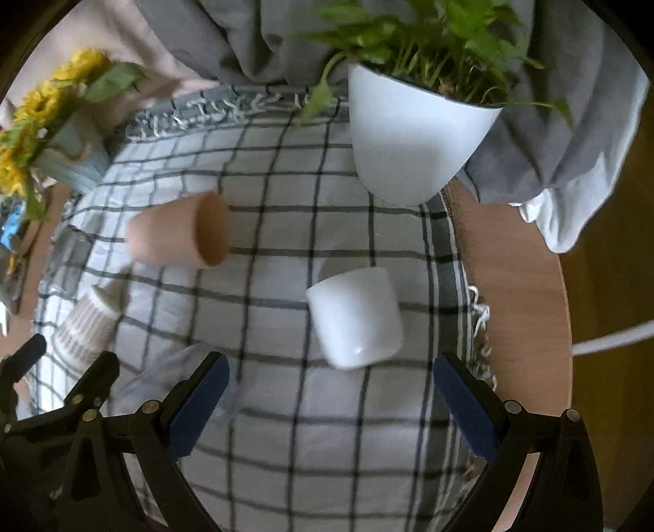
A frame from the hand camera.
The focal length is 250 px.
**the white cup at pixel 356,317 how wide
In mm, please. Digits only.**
67

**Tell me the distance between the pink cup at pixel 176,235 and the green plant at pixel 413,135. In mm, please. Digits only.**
214

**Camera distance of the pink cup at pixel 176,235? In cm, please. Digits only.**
18.9

